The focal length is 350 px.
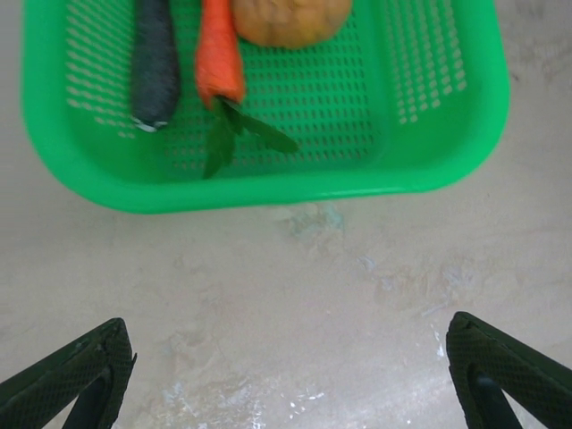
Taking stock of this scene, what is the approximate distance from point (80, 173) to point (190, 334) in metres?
0.138

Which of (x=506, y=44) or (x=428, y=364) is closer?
(x=428, y=364)

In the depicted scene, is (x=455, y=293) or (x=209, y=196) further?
(x=455, y=293)

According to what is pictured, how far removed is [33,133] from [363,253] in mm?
226

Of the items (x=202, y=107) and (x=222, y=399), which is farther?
(x=202, y=107)

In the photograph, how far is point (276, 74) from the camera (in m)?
0.290

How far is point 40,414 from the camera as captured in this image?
62 millimetres

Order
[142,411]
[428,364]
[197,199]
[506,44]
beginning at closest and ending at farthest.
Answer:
[197,199]
[142,411]
[428,364]
[506,44]

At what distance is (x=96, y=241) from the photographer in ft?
0.850

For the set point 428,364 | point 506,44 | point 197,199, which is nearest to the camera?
point 197,199

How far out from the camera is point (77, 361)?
0.238ft

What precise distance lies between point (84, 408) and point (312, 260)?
202 mm

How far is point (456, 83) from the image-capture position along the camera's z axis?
0.219 metres

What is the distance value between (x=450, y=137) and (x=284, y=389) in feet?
0.674

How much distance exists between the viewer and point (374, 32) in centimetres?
30.2

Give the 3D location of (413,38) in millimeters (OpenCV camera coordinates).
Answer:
(97, -128, 255)

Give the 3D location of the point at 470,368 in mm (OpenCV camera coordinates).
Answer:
(46, 38, 83)

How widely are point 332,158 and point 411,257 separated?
0.102 meters

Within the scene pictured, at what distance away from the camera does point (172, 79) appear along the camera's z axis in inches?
9.67

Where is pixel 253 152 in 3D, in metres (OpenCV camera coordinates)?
(-0.023, -0.047, 0.277)

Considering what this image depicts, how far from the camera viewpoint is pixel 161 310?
10.03 inches

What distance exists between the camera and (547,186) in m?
0.297

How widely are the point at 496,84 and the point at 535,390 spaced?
0.190 metres
